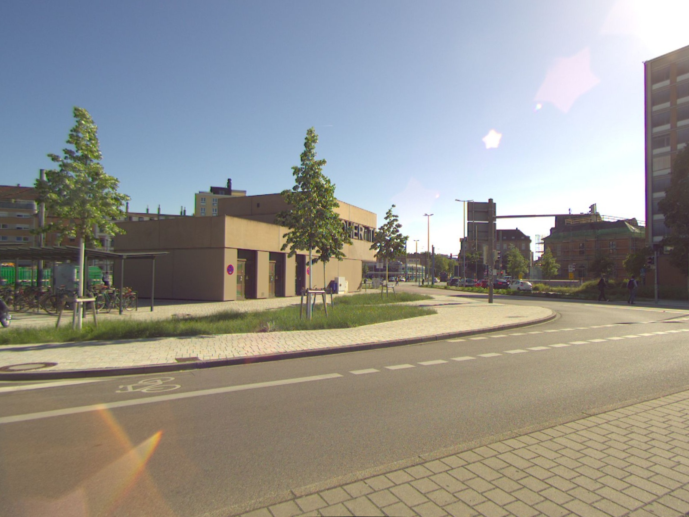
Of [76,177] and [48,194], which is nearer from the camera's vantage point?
[48,194]

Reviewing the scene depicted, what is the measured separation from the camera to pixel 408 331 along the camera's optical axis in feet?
33.0

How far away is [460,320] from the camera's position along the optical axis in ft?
41.9

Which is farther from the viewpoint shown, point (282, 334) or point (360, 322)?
point (360, 322)

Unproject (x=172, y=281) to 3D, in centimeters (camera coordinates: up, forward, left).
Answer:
(-132, 2503, 999)

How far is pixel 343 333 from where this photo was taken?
10049 millimetres

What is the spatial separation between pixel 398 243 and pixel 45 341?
19.6 m

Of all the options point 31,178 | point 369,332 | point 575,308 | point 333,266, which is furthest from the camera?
point 333,266

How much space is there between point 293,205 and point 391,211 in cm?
1458

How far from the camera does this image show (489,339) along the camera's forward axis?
31.1ft

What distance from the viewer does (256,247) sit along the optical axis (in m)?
26.0

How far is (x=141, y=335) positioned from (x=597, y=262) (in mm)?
53988

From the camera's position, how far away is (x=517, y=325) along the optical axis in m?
12.1

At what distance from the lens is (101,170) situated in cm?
1238

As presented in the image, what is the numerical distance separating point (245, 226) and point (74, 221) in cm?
1309

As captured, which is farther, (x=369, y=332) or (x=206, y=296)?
(x=206, y=296)

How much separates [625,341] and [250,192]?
96.6 feet

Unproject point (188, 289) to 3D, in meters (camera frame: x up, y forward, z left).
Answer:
(-1.69, 24.43, 8.87)

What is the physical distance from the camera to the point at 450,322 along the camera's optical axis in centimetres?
1237

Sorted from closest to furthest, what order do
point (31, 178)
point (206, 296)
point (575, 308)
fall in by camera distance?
point (31, 178), point (575, 308), point (206, 296)

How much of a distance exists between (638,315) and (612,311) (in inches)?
86.0

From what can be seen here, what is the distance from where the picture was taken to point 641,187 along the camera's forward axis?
72176 millimetres

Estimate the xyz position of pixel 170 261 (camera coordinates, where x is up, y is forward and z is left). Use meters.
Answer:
(-0.17, 25.07, 10.12)
